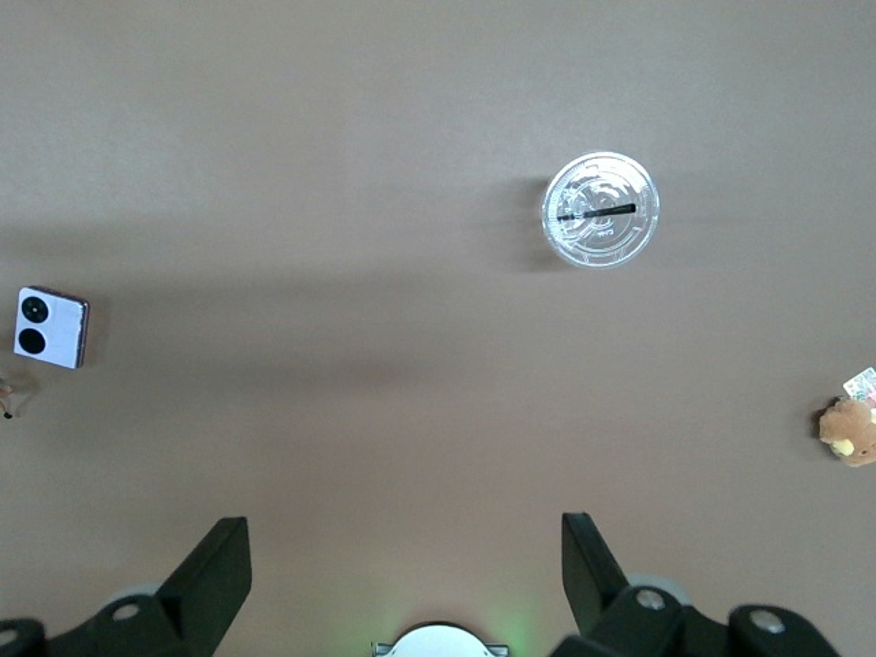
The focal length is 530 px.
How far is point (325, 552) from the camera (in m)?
0.701
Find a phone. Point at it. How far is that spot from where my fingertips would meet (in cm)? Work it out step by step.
Where the fingertips would meet: at (406, 523), depth ≈ 16.4 cm
Phone: at (49, 329), depth ≈ 62.2 cm
Ahead = object depth − fingertip depth = 62.2 − 16.4 = 45.8 cm
Right of the fingertips ≈ -45.4 cm
Down from the fingertips ≈ -6.1 cm
Total distance = √(ahead² + right² + down²) = √(45.8² + (-45.4)² + (-6.1)²) = 64.8 cm
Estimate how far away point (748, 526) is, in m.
0.665
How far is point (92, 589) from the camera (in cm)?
73.2
